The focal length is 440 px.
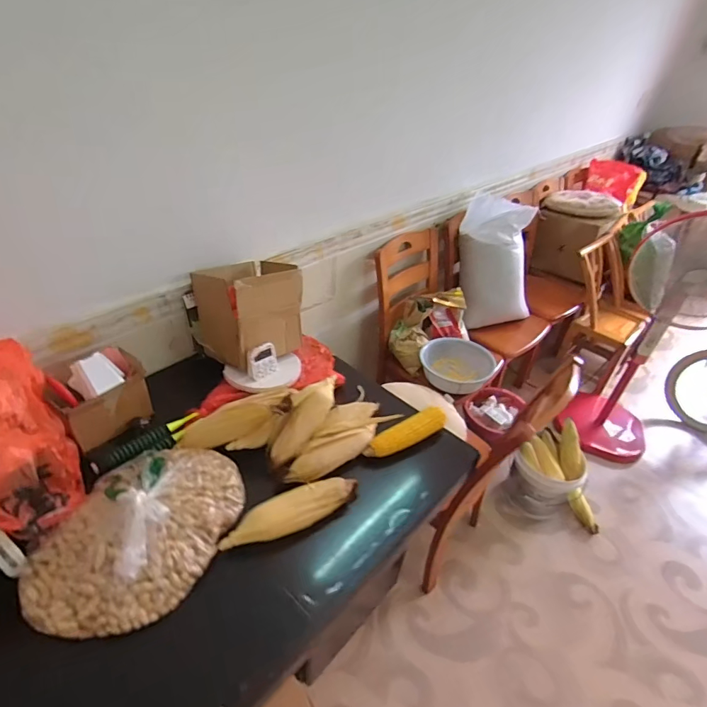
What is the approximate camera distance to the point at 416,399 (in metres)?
1.520

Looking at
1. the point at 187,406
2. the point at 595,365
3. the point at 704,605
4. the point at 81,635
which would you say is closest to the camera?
the point at 81,635

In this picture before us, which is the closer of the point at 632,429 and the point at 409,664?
the point at 409,664

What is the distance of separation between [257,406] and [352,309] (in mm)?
774

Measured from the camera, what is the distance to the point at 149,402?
994 millimetres

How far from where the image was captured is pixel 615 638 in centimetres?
136.2

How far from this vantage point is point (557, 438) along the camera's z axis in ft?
5.548

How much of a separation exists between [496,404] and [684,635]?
91.8 centimetres

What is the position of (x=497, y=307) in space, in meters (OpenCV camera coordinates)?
(0.630, -0.203, 1.908)

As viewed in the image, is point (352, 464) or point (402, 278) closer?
point (352, 464)

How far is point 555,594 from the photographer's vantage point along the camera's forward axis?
1446 millimetres

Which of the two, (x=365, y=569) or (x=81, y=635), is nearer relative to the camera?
(x=81, y=635)

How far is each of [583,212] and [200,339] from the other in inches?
77.35

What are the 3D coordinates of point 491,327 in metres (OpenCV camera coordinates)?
(0.642, -0.120, 2.024)

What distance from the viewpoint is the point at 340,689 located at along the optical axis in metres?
1.199

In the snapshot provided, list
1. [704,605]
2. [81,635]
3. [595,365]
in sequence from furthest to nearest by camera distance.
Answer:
[595,365], [704,605], [81,635]

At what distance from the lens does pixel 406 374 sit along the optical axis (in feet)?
5.633

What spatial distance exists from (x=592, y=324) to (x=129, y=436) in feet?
6.722

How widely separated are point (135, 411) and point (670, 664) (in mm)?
1686

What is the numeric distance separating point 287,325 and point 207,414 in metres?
0.296

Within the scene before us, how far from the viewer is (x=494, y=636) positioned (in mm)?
1336

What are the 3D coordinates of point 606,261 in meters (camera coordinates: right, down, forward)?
(1.281, -0.464, 2.208)

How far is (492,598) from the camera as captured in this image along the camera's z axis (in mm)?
1394
